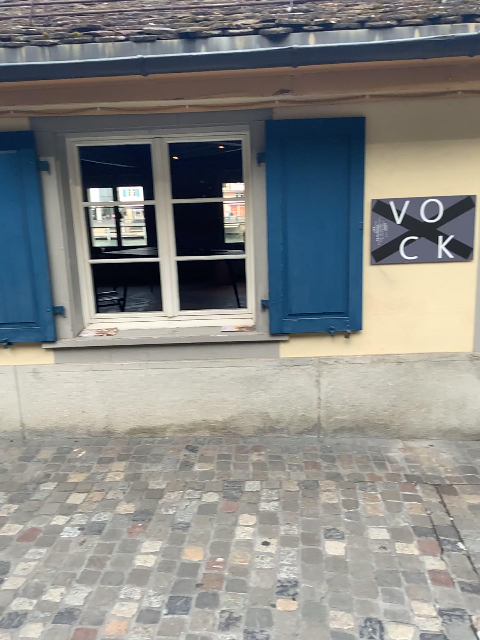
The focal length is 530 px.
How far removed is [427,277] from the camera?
10.6ft

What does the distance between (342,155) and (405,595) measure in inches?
89.3

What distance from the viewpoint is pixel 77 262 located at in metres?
3.43

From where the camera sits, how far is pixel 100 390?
3379 mm

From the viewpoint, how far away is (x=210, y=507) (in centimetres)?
266

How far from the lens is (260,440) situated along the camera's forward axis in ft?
11.0

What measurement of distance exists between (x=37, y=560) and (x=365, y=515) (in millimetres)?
1513

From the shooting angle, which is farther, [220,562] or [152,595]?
[220,562]

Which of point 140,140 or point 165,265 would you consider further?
point 165,265

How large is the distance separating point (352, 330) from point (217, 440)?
110 centimetres

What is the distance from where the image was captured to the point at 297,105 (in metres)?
2.87

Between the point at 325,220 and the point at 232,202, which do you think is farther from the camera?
the point at 232,202

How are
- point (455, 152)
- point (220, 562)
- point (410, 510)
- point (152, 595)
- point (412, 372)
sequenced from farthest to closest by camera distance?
point (412, 372)
point (455, 152)
point (410, 510)
point (220, 562)
point (152, 595)

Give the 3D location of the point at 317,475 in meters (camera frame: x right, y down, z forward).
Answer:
(0.44, 0.90, 2.95)

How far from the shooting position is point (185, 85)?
2684 mm

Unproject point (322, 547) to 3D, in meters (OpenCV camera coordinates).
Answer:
(0.37, 1.04, 2.34)

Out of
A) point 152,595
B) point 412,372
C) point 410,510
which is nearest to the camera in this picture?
point 152,595

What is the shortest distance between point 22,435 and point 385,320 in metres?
2.44

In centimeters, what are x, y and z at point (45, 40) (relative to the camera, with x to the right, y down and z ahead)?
(-98, -138, 268)

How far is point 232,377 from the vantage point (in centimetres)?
335

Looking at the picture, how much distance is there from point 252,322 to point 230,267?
420 mm

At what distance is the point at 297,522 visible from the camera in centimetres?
252

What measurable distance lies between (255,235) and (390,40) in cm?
123
